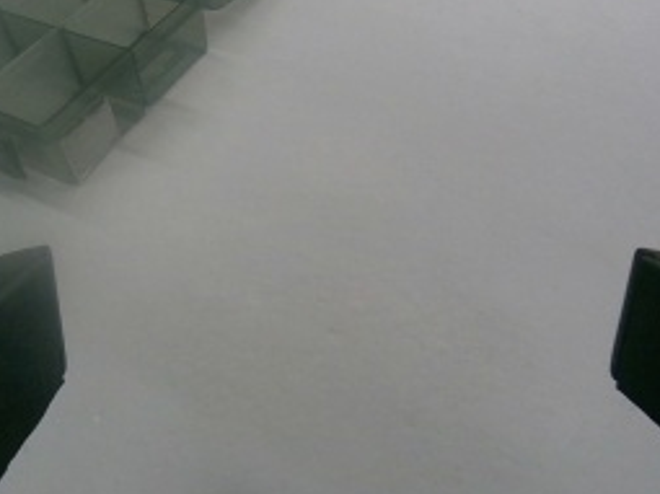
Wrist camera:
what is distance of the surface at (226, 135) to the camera The z-distance from the camera to the surface at (226, 135) is 29.2 cm.
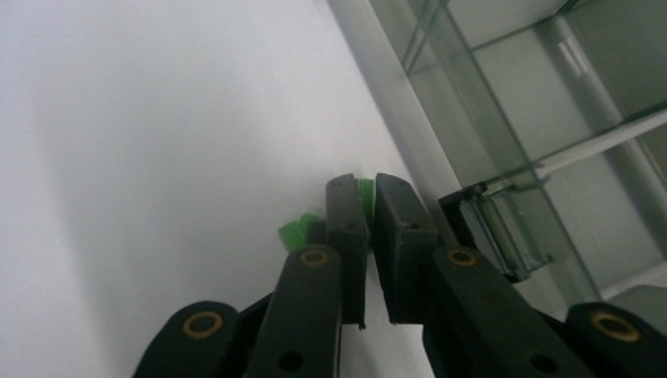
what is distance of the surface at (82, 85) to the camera The z-distance from the camera to the surface at (82, 85) is 12.3 cm.
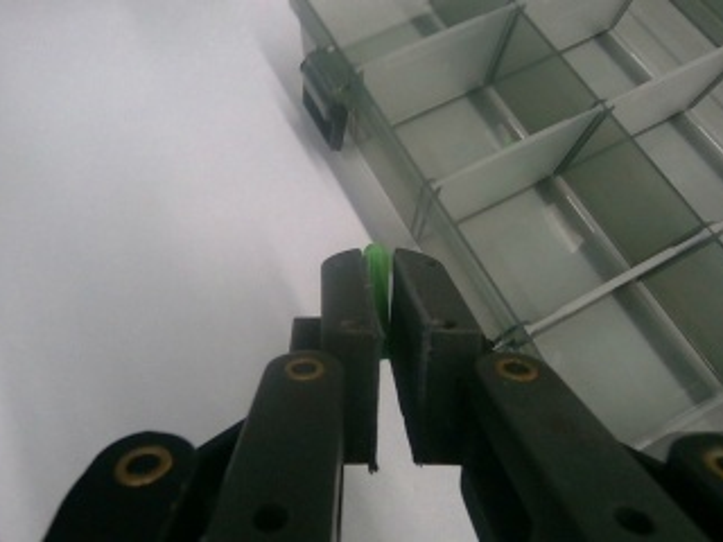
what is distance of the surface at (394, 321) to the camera The z-distance from the camera to the surface at (394, 321) is 9.7 cm.
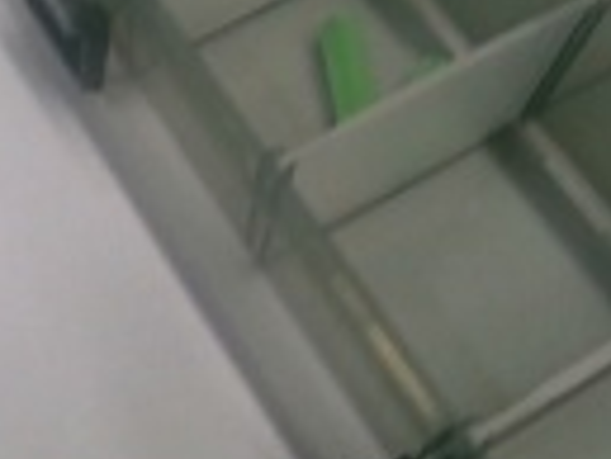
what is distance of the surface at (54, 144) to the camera The z-distance from the camera to the surface at (54, 144) is 20.1 cm.
